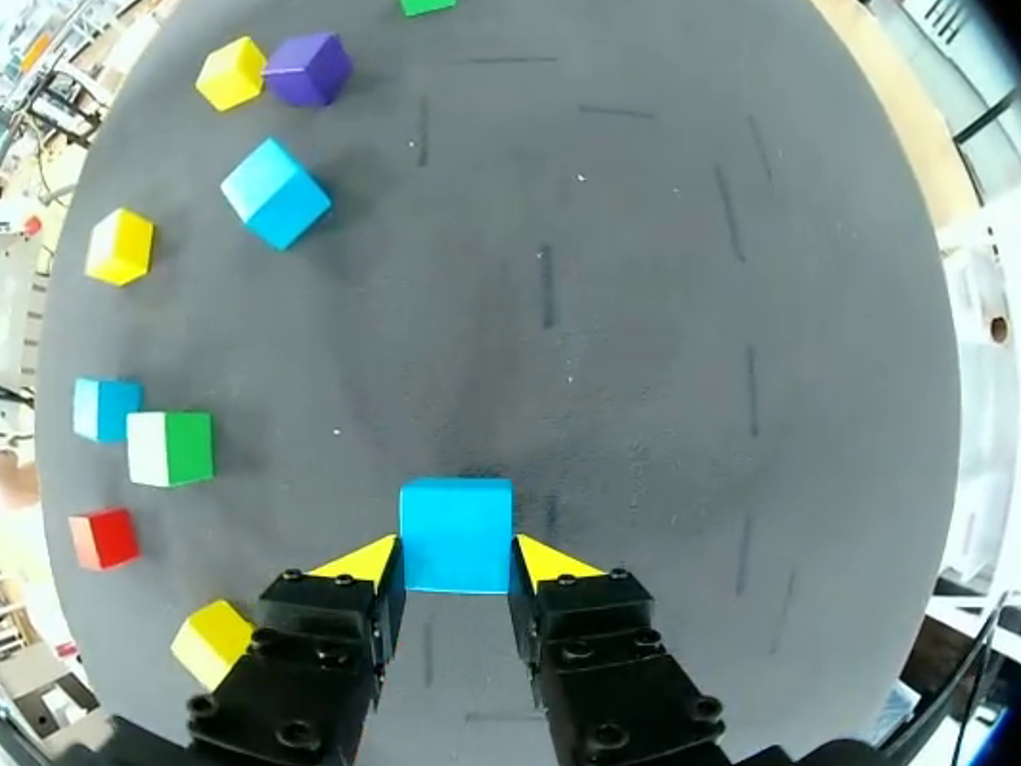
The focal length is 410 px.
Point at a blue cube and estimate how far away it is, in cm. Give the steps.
Position in the image: (454, 521)
Edge pixels: (399, 536), (512, 536)
Span in the image = 512 - 399 = 113 px
Actual span ≈ 3.0 cm
Depth = focal length * actual span / span in the image = 410 * 3.0 / 113 = 10.9 cm
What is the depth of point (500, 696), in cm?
13.5
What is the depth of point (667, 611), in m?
0.130
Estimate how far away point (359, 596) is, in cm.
7.1
